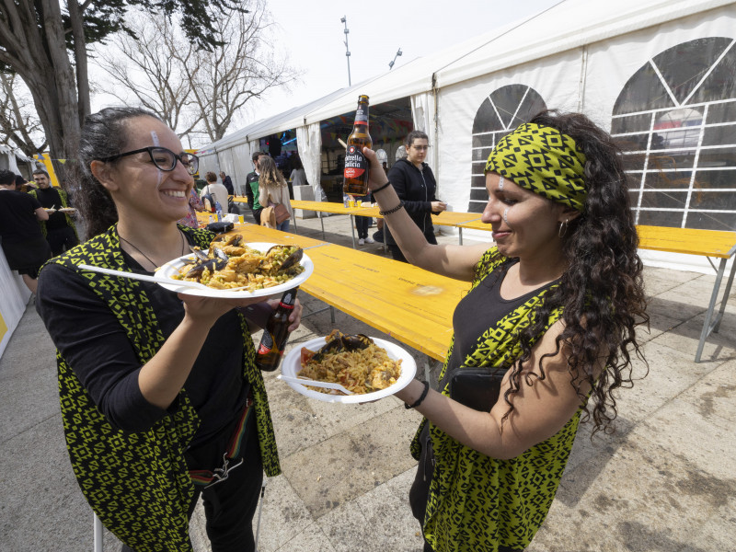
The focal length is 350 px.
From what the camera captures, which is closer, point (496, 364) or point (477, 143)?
point (496, 364)

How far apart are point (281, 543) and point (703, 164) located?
7387mm

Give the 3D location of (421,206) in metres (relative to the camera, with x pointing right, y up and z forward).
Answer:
(0.61, 0.80, 4.07)

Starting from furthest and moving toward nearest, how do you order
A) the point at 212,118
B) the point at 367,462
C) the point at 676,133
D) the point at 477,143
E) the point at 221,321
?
the point at 212,118 → the point at 477,143 → the point at 676,133 → the point at 367,462 → the point at 221,321

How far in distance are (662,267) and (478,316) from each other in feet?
22.4

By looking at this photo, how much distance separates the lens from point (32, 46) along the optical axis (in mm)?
10154

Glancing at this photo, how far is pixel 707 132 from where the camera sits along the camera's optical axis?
213 inches

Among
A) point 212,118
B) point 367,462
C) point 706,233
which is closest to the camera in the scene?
point 367,462

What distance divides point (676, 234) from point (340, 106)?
887 cm

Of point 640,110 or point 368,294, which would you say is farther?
point 640,110

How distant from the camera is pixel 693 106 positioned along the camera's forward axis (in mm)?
5431

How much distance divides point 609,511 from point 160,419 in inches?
101

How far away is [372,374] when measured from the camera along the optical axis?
127 centimetres

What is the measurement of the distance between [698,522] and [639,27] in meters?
6.54

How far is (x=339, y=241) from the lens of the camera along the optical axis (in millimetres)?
9931

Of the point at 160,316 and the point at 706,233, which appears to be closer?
the point at 160,316

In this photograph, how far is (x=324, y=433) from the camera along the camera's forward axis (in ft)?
9.64

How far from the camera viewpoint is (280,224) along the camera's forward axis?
7.21m

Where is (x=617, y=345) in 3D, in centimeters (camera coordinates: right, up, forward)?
(71, -20, 102)

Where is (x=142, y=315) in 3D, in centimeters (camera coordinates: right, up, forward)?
(-73, -13, 113)

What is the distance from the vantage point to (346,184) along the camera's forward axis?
2086 millimetres

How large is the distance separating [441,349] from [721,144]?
626 centimetres

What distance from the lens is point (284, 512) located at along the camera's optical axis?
2266 mm
